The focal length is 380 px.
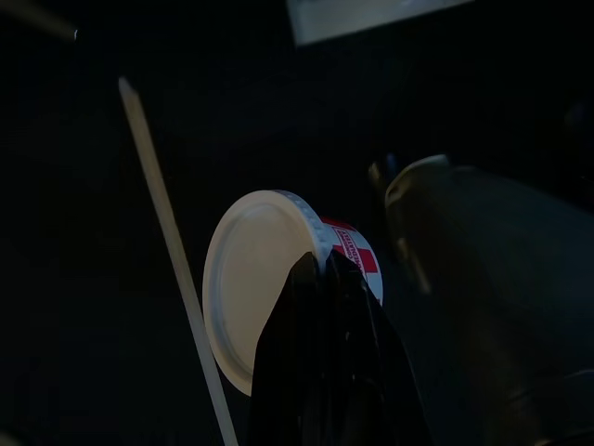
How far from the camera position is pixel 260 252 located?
0.447 ft

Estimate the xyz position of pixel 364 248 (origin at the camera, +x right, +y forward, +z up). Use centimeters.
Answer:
(2.2, 13.2, -0.9)

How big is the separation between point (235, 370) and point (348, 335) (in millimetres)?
78

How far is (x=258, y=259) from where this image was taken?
0.449 feet

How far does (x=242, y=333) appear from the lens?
0.139 m

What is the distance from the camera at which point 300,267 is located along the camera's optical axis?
0.308ft

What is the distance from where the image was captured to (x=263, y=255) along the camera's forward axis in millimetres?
135

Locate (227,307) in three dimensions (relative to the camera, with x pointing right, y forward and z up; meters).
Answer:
(-0.028, 0.147, -0.033)

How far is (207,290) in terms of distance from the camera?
14.9cm

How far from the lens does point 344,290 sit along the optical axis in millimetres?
81

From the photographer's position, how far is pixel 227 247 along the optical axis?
0.486 feet

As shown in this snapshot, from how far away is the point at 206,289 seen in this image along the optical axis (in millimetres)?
149

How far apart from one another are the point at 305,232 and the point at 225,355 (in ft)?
0.198

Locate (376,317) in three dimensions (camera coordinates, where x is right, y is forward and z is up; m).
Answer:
(0.015, 0.076, -0.019)
